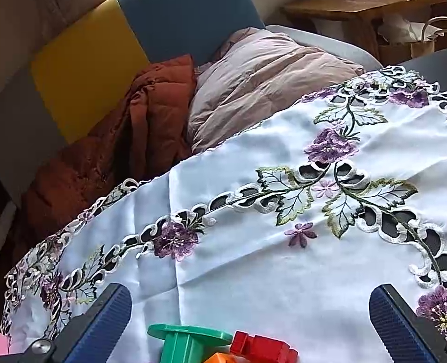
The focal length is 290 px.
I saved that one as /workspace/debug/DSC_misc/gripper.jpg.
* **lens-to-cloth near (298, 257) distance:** 237mm
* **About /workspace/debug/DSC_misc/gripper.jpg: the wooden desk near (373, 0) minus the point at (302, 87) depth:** 202mm
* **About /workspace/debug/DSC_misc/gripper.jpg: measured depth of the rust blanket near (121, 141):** 644mm
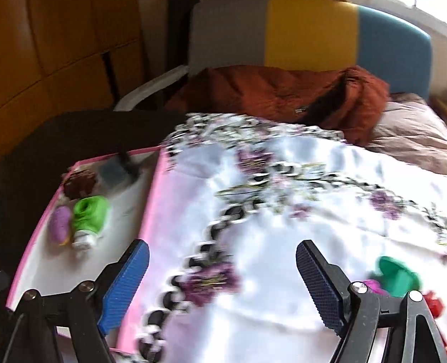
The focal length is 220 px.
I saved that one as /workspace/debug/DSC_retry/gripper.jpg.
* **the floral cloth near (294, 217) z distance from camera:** 263mm
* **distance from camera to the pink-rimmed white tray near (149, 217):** 236mm
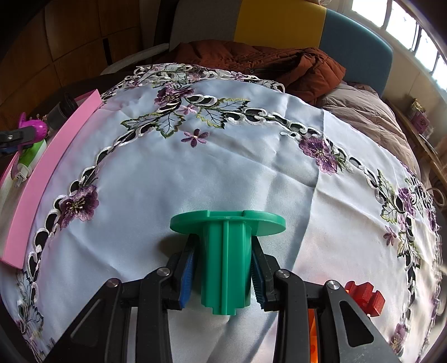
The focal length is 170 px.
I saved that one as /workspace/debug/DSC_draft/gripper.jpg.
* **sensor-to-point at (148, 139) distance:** 166mm
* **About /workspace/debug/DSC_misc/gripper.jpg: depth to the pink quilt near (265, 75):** 520mm
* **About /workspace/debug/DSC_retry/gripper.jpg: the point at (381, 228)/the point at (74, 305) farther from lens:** the point at (381, 228)
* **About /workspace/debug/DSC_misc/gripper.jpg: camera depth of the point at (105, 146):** 653mm
